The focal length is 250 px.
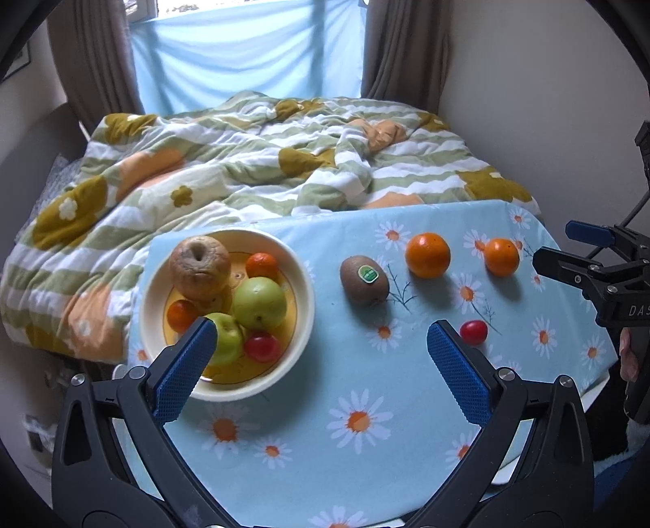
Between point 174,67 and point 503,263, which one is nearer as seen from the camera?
point 503,263

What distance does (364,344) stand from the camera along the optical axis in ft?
0.820

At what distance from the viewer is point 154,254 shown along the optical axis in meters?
0.309

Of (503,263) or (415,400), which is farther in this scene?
(503,263)

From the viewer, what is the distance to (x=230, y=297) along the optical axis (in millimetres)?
270

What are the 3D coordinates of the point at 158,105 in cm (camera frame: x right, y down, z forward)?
(-98.3, -85.4, 107.1)

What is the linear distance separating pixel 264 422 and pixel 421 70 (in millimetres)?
1606

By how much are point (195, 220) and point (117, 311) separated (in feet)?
1.042

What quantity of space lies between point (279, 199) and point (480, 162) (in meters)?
0.698

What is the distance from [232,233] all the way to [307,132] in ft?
2.347

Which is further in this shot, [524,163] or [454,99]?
[454,99]

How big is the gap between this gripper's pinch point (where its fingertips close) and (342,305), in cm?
15.2

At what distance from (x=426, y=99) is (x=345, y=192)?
111.1cm

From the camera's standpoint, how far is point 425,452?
17.3 cm

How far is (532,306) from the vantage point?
0.269m

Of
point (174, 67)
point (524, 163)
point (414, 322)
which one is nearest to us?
point (414, 322)

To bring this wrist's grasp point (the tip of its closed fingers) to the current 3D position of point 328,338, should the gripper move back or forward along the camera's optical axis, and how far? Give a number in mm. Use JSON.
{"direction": "forward", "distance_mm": 124}

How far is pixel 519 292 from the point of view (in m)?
0.286

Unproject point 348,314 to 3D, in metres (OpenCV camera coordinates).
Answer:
(0.028, 0.073, 0.272)

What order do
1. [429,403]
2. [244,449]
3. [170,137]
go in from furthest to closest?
[170,137], [429,403], [244,449]

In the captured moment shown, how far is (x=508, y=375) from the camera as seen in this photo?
0.060 metres

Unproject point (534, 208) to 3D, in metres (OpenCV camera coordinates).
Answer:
(0.600, -0.114, 0.518)

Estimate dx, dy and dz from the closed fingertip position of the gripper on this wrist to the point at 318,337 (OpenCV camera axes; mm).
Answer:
(-5, 59, 123)

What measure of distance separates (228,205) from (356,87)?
1.206 metres

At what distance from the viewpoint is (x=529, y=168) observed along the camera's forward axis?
69.3cm

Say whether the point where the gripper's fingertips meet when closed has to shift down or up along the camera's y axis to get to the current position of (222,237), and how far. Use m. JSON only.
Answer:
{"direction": "up", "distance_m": 0.049}

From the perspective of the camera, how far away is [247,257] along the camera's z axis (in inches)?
11.81
